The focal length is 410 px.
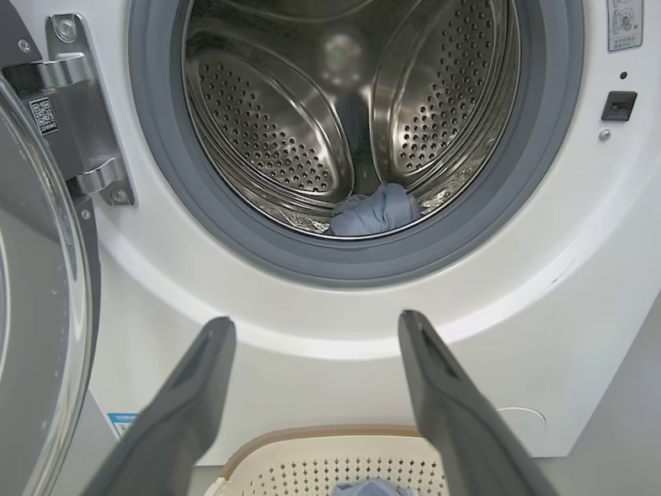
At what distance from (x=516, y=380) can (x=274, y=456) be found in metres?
0.28

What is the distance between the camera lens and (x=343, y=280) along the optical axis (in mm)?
403

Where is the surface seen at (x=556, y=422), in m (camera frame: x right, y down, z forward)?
(0.274, 0.212, 0.500)

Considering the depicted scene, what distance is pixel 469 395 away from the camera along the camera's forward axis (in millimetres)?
78

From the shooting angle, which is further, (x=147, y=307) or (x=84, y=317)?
(x=147, y=307)

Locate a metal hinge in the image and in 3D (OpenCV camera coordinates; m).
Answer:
(77, 117), at (-0.184, -0.095, 0.298)

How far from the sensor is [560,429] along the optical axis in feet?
1.67

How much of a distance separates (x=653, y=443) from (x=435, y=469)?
1.147 ft

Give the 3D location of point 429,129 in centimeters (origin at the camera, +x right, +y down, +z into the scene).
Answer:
(16.5, -19.9, 70.0)

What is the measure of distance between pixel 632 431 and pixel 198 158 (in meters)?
0.68

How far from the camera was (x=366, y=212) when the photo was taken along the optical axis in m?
0.51

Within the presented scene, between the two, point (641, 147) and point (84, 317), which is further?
point (641, 147)

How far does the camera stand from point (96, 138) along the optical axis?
1.037ft

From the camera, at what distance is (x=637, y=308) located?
406 millimetres

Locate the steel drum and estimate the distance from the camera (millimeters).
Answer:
(345, 84), 665 millimeters

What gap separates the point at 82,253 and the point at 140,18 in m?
0.18

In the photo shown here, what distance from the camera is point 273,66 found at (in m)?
0.65

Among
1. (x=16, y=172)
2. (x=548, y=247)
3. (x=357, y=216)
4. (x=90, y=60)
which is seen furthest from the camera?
(x=357, y=216)

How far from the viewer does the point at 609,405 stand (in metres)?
0.61
